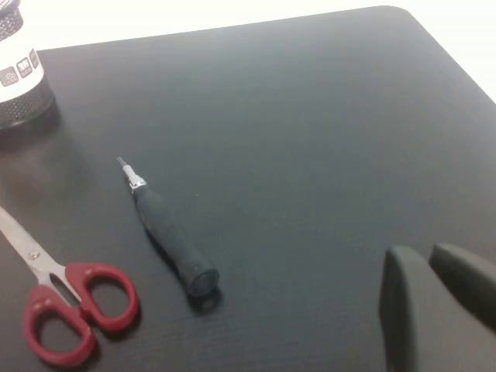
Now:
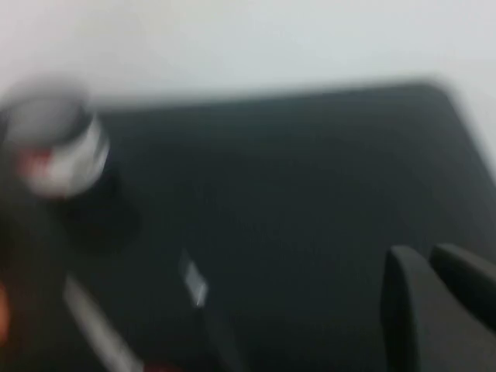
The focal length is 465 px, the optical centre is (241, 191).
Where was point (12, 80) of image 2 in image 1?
out of view
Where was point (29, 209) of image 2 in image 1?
out of view
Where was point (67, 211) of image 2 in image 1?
out of view
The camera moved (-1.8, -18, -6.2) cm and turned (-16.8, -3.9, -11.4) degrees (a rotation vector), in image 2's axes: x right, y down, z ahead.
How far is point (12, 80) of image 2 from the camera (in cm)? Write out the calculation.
Same point in image 1: out of view, so can't triangulate
Depth by eye ≈ 54.4 cm
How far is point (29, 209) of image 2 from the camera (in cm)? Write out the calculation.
Same point in image 1: out of view, so can't triangulate
Depth by eye ≈ 43.8 cm
